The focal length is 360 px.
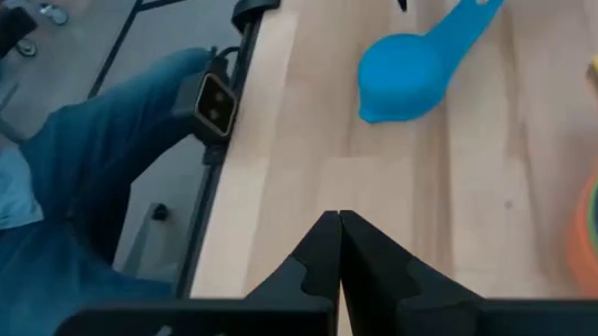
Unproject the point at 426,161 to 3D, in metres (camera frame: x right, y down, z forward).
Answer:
(0.087, -0.004, 0.244)

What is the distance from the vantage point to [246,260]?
265 millimetres

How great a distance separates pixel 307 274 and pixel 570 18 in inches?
11.51

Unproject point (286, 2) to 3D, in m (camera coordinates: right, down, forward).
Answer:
(-0.013, -0.176, 0.379)

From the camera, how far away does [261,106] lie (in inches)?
12.84

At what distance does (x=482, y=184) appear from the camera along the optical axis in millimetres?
224

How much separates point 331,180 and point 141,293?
15.01 inches

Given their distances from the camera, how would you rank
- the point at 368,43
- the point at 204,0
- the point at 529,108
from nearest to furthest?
1. the point at 529,108
2. the point at 368,43
3. the point at 204,0

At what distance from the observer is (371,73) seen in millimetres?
247

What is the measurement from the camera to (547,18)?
0.255 m

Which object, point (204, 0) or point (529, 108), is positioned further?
point (204, 0)

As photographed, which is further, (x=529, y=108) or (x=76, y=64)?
(x=76, y=64)

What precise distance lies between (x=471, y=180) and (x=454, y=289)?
18.6cm

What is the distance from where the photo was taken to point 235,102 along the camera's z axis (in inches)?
12.92

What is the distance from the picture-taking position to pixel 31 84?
7.783ft

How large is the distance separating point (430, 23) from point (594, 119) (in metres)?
0.139

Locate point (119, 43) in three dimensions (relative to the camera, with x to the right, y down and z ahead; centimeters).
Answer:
(-109.1, -75.6, 216.6)

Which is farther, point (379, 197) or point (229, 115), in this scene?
point (229, 115)

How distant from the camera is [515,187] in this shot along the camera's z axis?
215 mm

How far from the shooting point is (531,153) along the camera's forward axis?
0.220 meters

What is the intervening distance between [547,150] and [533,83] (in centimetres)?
5.2

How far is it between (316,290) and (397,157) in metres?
0.207

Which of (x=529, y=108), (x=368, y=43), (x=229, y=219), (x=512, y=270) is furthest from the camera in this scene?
(x=368, y=43)
